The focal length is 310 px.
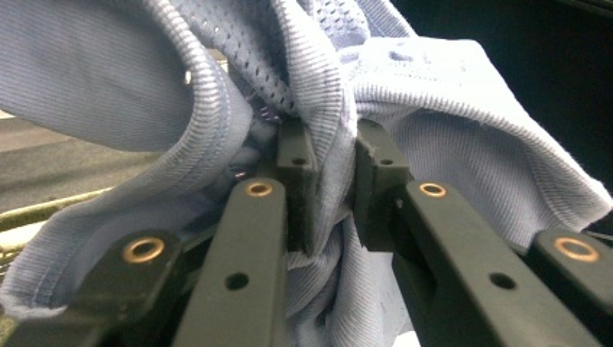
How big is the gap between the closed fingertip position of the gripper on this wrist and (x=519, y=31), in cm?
138.6

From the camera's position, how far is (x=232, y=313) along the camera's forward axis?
4.9cm

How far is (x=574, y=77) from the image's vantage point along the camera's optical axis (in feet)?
3.50

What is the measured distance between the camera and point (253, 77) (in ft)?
0.32

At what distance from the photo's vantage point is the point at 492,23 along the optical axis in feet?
3.90

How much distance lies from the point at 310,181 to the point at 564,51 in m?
1.38

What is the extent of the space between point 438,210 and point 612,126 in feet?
4.56

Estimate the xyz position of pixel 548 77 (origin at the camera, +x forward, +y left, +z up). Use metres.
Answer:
(1.112, -0.866, 0.345)

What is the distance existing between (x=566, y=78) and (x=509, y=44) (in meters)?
0.23

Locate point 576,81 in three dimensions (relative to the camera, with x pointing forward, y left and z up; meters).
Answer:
(1.065, -0.923, 0.315)

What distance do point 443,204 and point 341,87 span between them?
0.145 feet

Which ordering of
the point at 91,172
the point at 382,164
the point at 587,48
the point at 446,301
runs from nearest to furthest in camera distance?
the point at 446,301 → the point at 382,164 → the point at 587,48 → the point at 91,172

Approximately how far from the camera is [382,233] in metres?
0.09

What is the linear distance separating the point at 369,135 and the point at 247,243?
0.179ft

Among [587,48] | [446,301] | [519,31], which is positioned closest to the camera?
[446,301]

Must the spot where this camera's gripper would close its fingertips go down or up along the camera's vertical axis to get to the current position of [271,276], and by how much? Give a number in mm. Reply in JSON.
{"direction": "down", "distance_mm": 23}

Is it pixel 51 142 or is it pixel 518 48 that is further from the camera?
pixel 51 142

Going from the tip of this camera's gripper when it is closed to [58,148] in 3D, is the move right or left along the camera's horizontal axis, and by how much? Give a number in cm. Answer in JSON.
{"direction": "left", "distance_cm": 110.8}

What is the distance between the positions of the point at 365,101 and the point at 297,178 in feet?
0.13

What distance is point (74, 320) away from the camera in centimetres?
4.8

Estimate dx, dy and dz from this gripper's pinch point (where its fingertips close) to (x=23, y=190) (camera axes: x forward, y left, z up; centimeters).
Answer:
(106.9, 107.3, -6.7)

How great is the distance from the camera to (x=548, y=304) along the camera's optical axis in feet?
0.16

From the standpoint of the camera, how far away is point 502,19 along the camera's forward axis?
3.813 feet

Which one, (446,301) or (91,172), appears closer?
(446,301)

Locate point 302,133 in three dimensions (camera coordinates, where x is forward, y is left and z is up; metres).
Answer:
(0.099, 0.001, 0.013)

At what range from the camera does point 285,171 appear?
8.4 cm

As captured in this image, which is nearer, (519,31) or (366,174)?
(366,174)
